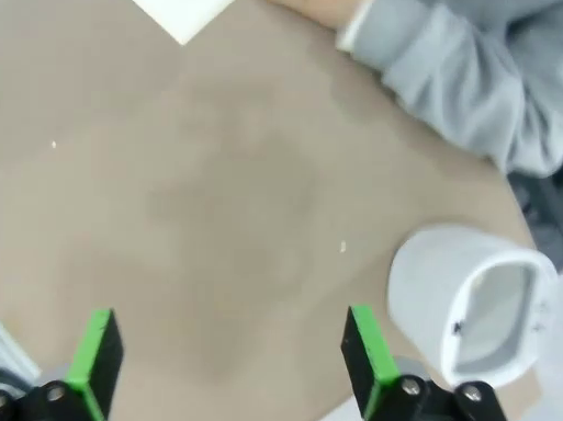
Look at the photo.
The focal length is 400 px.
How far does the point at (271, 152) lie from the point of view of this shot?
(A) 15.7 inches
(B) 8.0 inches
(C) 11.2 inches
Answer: A
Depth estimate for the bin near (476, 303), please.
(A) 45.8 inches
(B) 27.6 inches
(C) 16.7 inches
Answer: C
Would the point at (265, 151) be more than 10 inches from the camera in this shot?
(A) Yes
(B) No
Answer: A
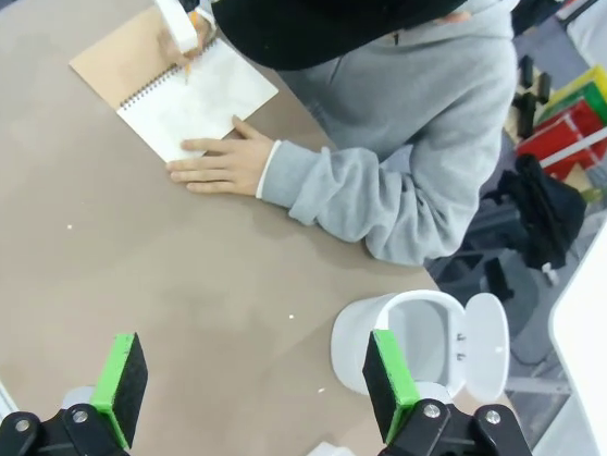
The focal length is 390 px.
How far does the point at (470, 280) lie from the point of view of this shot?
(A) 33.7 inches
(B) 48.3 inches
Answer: B
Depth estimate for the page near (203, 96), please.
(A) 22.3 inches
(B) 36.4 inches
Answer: A
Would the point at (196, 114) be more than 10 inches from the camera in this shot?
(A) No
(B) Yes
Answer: B
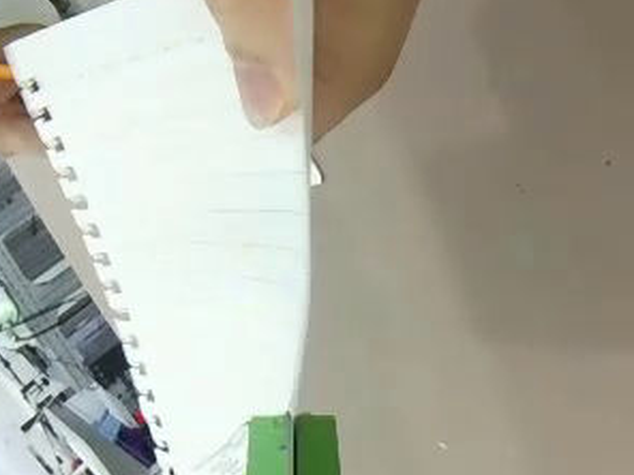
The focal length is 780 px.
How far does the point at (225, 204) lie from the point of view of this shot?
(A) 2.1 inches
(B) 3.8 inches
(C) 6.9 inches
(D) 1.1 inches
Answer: C
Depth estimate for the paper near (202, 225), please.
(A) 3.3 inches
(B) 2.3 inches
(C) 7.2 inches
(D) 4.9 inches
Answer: C
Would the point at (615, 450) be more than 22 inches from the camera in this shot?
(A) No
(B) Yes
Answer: A
